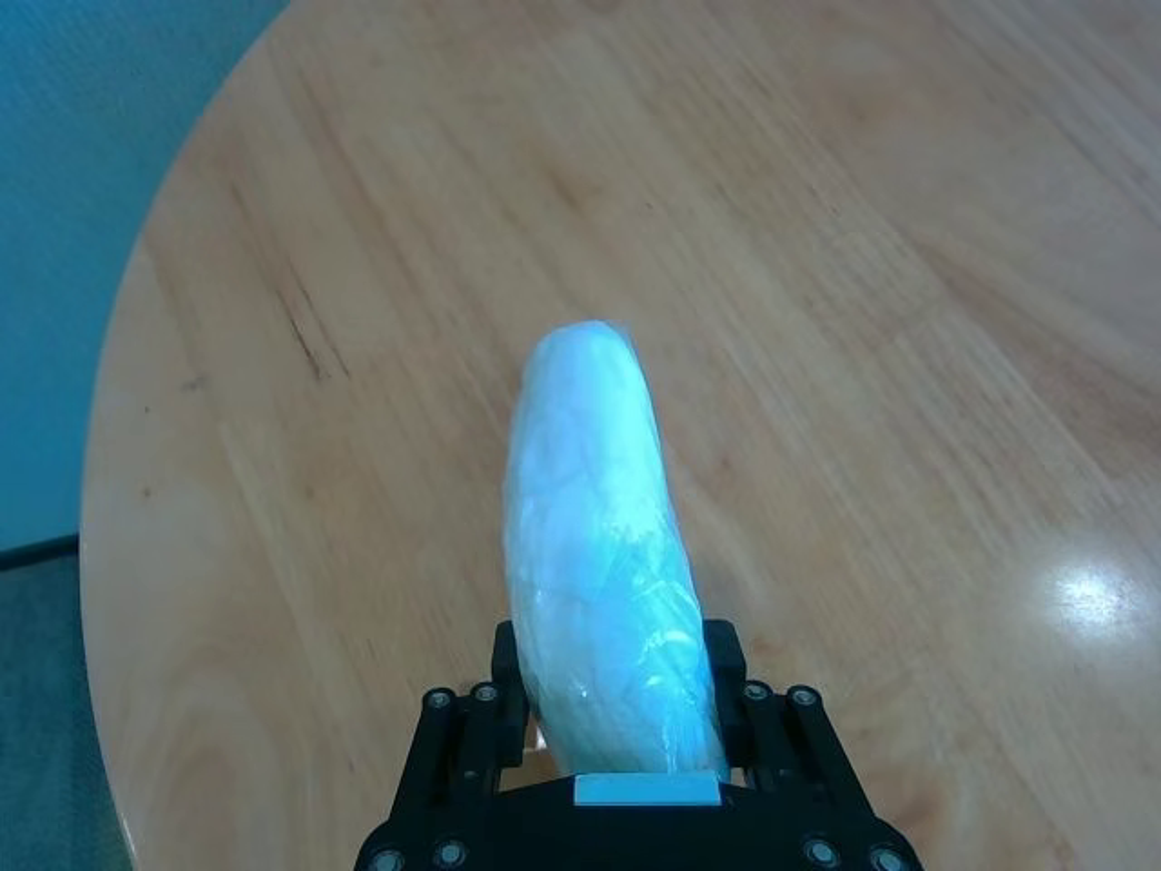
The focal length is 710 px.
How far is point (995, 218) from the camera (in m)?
0.240
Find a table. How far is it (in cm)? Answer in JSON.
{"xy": [871, 274], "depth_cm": 23.4}
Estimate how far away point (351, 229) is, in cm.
24.5
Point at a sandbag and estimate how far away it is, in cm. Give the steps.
Position in the image: (595, 527)
Edge pixels: (505, 578), (681, 543)
Apparent size = √((681 − 505)² + (578 − 543)²) = 179 px
Actual size ≈ 4.1 cm
Distance = focal length × actual size ÷ apparent size = 710 × 4.1 ÷ 179 = 16.3 cm
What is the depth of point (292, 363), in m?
0.227
